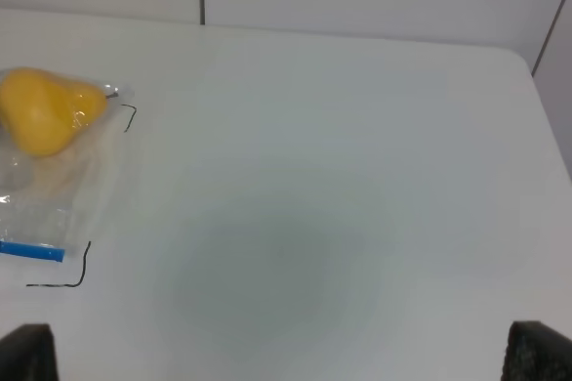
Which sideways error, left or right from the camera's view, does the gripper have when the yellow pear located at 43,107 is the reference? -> Right
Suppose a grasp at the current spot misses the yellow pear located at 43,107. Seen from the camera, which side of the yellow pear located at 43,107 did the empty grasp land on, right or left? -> Right
